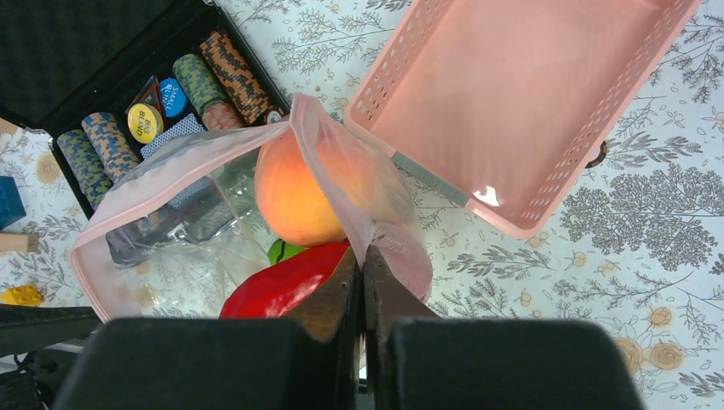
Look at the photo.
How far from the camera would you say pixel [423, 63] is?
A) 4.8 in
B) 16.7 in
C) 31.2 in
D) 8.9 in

B

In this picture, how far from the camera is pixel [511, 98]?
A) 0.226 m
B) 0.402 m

B

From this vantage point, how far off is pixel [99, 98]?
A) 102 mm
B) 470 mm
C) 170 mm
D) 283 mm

B

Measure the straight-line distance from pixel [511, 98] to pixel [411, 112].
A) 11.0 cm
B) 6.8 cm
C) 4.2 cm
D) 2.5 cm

A

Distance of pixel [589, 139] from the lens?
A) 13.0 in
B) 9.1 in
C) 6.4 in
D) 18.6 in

A

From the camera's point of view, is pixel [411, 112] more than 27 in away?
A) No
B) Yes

A

